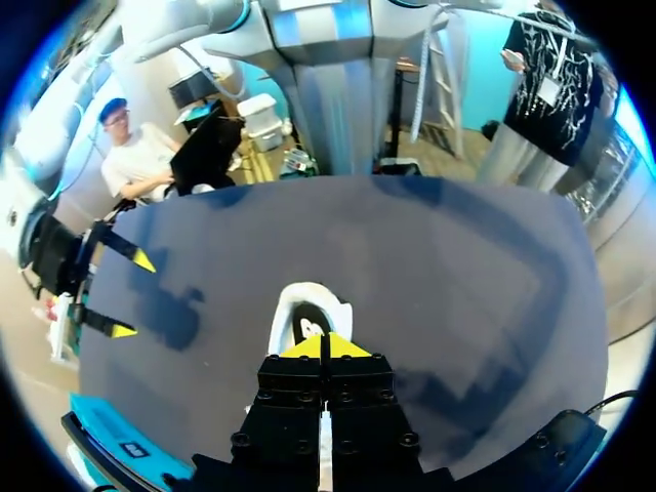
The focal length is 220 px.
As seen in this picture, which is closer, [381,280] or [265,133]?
[381,280]

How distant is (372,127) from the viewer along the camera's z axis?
0.657 meters

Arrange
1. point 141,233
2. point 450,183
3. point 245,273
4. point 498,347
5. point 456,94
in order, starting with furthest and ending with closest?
point 456,94 > point 141,233 > point 450,183 > point 245,273 > point 498,347

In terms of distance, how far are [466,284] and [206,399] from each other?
1.552ft

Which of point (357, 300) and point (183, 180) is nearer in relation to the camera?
point (357, 300)

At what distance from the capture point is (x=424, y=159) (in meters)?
1.533

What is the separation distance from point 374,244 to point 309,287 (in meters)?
0.181

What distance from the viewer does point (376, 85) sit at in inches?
20.44

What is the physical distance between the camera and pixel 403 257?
34.0cm

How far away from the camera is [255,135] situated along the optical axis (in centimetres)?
168.6

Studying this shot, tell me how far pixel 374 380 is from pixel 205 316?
0.359 meters

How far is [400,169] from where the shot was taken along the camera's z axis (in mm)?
1019

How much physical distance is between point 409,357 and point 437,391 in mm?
71

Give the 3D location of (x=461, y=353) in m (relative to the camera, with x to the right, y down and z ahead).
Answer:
(0.200, 0.151, 0.249)

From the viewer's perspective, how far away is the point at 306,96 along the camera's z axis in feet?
1.791

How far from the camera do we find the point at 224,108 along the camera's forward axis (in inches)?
71.61

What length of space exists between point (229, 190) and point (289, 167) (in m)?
0.726

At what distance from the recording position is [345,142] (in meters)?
0.661

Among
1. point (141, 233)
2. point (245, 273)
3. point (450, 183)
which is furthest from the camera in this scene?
point (141, 233)

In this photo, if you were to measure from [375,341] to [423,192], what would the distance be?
304 millimetres

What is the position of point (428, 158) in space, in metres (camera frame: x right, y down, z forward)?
(0.851, -0.768, 1.540)

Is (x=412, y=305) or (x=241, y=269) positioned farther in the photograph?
(x=241, y=269)

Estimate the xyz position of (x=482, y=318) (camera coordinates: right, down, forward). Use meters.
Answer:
(0.247, 0.107, 0.267)
